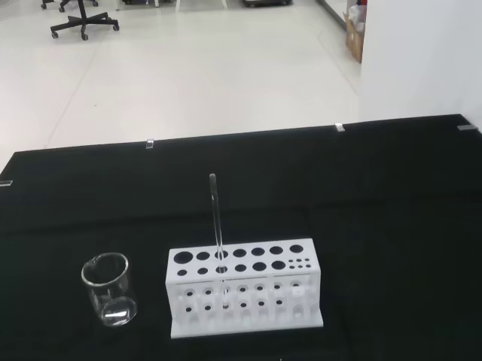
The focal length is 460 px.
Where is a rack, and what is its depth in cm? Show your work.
Location: (243, 295)
Edge pixels: (167, 294), (320, 281)
Apparent size = √((320 − 167)² + (294 − 281)²) = 154 px
Actual size ≈ 22.8 cm
Distance from the camera = focal length × actual size ÷ apparent size = 460 × 22.8 ÷ 154 = 68.1 cm
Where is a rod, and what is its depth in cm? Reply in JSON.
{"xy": [218, 221], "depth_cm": 66.3}
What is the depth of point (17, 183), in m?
1.07
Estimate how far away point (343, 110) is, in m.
2.88
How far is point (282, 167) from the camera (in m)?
1.07
